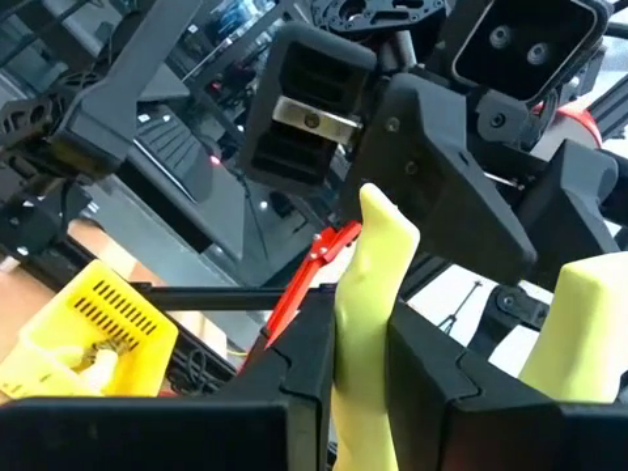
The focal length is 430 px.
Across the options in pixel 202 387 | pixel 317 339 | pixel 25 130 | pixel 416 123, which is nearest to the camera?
pixel 317 339

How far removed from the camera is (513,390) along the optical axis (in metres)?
0.061

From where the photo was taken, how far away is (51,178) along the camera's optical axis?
0.406m

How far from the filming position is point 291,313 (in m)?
0.449

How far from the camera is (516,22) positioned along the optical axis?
6.88 inches

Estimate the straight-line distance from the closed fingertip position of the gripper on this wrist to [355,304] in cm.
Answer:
1.8

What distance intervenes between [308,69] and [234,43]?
2.970 m

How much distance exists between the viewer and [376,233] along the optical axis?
96 millimetres

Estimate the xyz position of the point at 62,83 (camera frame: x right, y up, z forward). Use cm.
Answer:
(-23.5, 14.2, 39.2)

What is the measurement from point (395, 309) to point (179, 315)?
0.543 metres

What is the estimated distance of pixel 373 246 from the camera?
0.311ft

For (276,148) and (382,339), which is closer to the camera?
(382,339)

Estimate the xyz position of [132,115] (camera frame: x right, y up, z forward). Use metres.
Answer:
(-0.175, 0.115, 0.407)

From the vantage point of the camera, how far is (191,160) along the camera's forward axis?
3.366 ft

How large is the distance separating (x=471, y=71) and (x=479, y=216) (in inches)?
3.33

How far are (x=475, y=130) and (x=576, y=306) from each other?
0.117 metres

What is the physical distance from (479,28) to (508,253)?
105 mm

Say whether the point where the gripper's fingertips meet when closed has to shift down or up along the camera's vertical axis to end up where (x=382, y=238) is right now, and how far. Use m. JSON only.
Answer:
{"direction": "up", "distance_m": 0.019}

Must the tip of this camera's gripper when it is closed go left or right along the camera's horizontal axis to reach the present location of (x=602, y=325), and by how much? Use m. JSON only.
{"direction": "right", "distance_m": 0.050}

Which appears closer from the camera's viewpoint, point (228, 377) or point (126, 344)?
point (126, 344)

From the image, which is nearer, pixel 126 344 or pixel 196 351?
pixel 126 344

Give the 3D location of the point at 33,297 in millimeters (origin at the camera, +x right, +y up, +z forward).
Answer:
(-270, -60, 403)

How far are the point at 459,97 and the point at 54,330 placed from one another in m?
0.404

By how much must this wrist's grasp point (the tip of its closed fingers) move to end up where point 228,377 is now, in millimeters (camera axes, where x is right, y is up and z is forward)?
(-124, -169, 452)

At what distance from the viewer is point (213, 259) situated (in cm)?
86.4

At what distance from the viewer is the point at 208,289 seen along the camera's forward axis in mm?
478

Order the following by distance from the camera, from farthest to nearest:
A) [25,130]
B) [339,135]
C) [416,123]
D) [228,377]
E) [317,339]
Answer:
[228,377], [25,130], [339,135], [416,123], [317,339]
